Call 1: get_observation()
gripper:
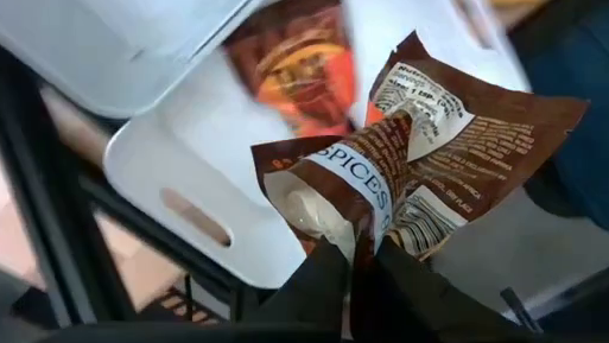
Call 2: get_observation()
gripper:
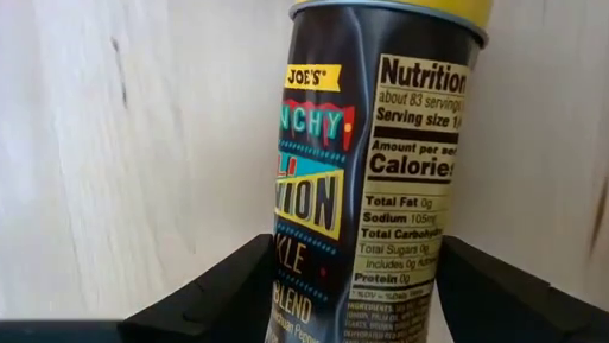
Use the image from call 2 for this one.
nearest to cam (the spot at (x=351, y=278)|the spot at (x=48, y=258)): the spot at (x=351, y=278)
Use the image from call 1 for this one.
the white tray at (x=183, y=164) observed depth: 0.269 m
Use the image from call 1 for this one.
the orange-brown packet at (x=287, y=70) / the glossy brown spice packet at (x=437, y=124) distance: 0.141 m
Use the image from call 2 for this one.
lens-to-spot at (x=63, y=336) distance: 0.035 m
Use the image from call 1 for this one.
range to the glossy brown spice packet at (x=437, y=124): 0.127 m
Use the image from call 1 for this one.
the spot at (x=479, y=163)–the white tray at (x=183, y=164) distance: 0.204 m
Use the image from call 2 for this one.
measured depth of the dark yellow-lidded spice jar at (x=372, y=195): 0.081 m
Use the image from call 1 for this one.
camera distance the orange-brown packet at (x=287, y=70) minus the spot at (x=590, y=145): -0.225 m
